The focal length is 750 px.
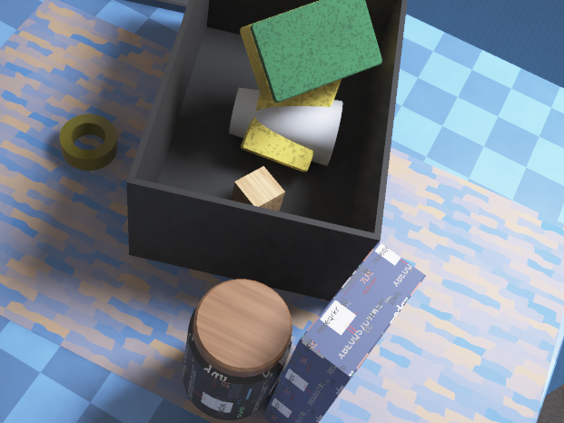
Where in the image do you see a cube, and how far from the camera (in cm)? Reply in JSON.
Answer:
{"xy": [259, 190], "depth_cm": 68.3}

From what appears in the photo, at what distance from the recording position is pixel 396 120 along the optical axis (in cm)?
80.2

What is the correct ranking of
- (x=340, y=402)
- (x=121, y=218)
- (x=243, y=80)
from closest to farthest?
1. (x=340, y=402)
2. (x=121, y=218)
3. (x=243, y=80)

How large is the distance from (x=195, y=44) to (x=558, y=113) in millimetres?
409

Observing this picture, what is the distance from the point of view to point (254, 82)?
79.4 cm

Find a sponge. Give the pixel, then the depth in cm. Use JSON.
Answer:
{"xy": [311, 46], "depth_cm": 65.3}

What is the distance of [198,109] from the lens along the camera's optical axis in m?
0.76

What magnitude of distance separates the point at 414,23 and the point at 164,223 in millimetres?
439

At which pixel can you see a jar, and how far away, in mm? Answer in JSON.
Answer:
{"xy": [236, 349], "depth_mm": 515}

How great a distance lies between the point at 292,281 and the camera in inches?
25.91

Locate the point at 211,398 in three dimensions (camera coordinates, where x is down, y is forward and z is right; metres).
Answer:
(0.142, 0.563, -0.054)

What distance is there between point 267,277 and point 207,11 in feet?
1.03

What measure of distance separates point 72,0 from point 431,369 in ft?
1.79

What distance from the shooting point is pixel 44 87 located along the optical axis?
75.0 centimetres

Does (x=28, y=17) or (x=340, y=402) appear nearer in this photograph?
(x=340, y=402)

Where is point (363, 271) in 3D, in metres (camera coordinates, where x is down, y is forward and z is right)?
(0.040, 0.500, 0.054)

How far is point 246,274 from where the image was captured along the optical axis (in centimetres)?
66.1

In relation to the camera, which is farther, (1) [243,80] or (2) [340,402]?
(1) [243,80]

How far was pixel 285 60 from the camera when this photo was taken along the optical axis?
647mm

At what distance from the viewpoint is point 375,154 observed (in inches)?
26.16
